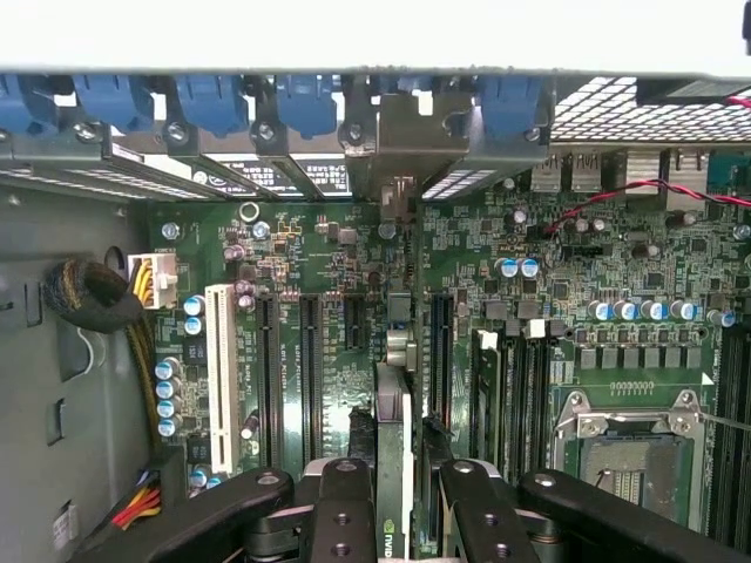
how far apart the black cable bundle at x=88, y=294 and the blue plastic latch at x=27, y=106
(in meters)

0.082 m

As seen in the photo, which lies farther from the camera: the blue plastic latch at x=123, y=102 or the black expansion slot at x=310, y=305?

The black expansion slot

